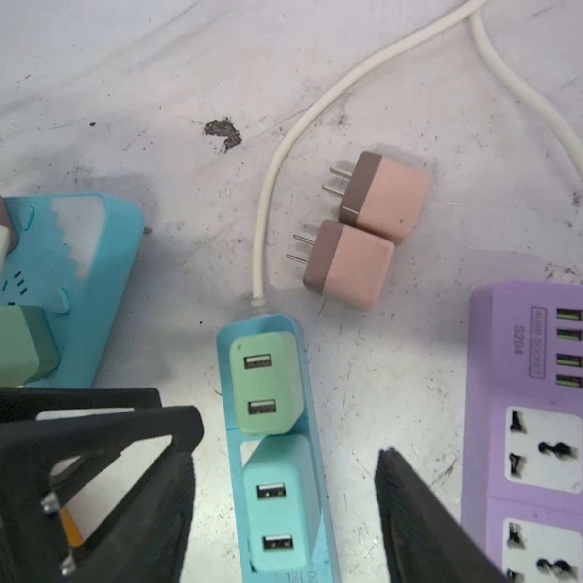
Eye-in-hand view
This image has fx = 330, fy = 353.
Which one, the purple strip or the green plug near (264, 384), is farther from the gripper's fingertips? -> the purple strip
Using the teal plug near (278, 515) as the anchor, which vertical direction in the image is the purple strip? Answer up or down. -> up
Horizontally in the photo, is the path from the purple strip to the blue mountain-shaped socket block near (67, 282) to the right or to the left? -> left
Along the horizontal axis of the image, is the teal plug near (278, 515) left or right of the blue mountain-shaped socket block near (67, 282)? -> right
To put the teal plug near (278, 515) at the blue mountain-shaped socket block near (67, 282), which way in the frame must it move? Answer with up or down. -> up
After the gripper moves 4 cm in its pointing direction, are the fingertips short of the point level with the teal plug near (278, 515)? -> no
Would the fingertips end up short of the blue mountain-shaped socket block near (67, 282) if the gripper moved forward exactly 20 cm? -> no
